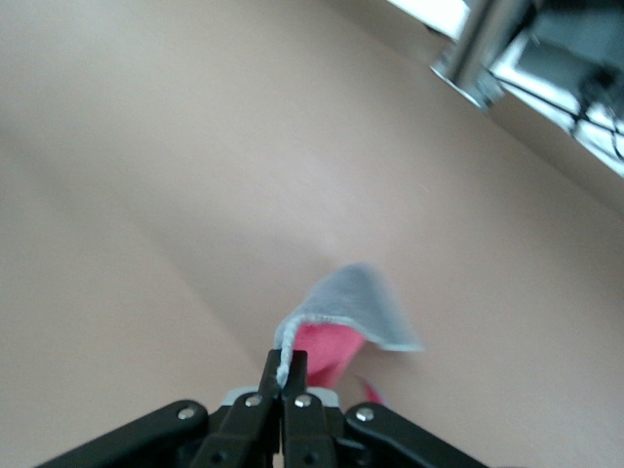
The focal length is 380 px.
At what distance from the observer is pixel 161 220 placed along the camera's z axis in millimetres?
479

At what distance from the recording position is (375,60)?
48.9cm

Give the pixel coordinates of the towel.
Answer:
(351, 317)

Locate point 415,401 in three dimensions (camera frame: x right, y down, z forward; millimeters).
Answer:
(111, 182, 411)

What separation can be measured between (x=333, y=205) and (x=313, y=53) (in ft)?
0.693

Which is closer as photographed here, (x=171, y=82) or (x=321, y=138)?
(x=321, y=138)

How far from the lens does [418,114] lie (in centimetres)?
47.0

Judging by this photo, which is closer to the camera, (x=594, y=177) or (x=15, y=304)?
(x=594, y=177)

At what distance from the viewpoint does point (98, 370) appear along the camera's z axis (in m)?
0.453

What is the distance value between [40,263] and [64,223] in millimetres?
59

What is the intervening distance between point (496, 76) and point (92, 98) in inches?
20.50

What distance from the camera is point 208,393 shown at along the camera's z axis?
0.435 m

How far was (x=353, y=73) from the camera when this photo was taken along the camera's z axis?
48.9 centimetres

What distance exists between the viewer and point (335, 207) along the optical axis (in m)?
0.459

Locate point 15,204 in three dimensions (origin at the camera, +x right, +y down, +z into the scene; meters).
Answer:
(-0.405, -0.042, 0.505)

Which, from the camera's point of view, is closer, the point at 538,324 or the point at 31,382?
the point at 538,324

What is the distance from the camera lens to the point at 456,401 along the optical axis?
407 millimetres

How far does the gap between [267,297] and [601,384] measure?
1.224ft
